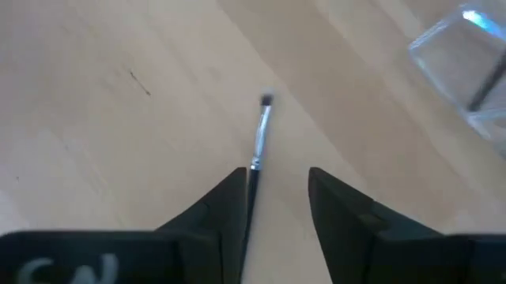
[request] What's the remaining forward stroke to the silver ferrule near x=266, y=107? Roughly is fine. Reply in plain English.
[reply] The along-axis distance from the fingertips to the silver ferrule near x=266, y=107 works out to 0.06 m.
